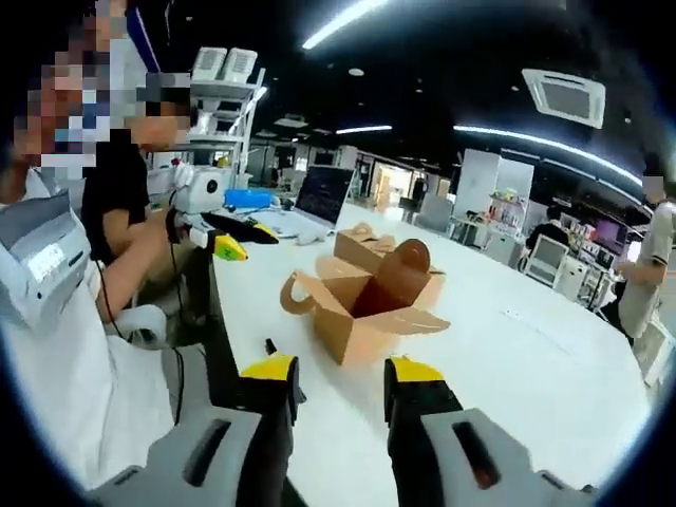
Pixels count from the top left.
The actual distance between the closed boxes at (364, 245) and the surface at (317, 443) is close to 16 inches.
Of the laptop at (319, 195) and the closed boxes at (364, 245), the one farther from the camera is the laptop.
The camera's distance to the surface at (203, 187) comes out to 11 inches.
